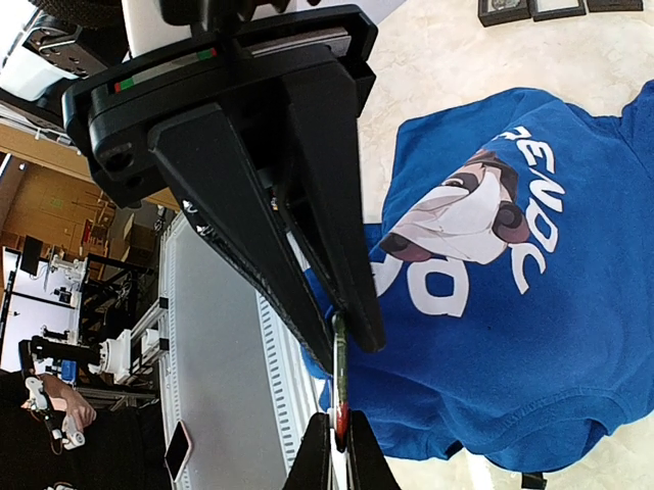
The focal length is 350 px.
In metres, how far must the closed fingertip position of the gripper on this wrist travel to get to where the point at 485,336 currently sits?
0.089

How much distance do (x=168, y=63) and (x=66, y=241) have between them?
215.55 inches

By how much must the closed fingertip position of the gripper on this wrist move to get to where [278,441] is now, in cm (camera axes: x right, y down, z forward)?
(-7.1, 21.5, 32.7)

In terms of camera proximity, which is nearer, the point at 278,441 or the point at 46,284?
the point at 278,441

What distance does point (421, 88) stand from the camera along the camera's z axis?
41.7cm

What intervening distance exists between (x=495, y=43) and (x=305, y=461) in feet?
1.518

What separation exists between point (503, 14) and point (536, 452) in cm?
46.1

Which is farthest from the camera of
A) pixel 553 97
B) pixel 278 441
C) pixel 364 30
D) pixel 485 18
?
pixel 278 441

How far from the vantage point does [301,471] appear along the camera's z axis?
63 mm

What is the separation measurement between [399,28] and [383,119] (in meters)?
0.189

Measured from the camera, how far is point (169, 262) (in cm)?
86.2

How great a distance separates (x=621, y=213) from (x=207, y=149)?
0.260 m

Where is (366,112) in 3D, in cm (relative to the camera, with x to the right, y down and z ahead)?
(5.3, -19.3, 47.9)

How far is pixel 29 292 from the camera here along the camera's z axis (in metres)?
2.387

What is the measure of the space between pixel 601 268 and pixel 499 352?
101mm

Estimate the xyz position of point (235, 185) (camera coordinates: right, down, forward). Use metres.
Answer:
(-0.023, -0.015, 0.083)

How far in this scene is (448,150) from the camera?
0.354 m

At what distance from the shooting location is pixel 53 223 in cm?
397.1

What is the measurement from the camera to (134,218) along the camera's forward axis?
3.466 metres

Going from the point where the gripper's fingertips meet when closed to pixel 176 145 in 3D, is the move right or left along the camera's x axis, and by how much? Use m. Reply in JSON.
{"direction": "left", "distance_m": 0.039}

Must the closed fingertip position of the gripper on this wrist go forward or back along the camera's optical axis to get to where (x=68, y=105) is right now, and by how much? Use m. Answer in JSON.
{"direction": "back", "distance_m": 0.020}

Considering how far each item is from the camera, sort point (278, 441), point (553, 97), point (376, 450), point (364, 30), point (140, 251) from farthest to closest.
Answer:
point (140, 251)
point (278, 441)
point (553, 97)
point (364, 30)
point (376, 450)

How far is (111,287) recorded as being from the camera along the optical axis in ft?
10.207

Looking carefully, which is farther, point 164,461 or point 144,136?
point 164,461

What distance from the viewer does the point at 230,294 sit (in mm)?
597

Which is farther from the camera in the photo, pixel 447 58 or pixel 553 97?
pixel 447 58

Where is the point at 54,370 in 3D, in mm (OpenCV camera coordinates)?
(-2502, 1135, 2335)
